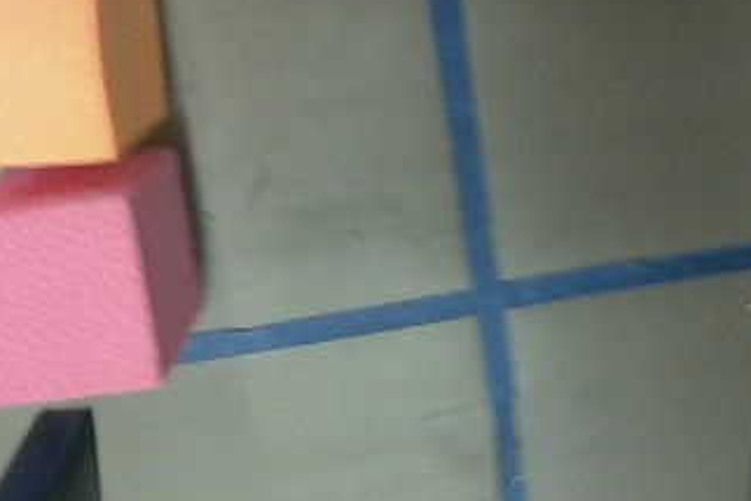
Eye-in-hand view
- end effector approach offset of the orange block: 137 millimeters
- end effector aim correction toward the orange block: Left by 99 millimeters; up by 43 millimeters
